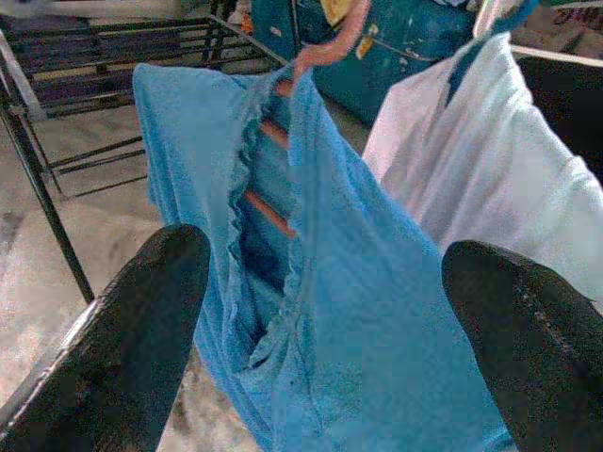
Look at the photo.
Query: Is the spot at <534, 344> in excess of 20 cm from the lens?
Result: no
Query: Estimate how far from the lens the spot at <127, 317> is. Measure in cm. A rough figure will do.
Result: 6 cm
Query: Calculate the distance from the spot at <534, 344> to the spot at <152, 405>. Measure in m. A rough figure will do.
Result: 0.07 m
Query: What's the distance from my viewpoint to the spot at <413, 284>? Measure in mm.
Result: 126 mm
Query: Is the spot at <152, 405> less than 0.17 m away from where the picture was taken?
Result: yes
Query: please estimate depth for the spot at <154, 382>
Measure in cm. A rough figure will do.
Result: 7 cm
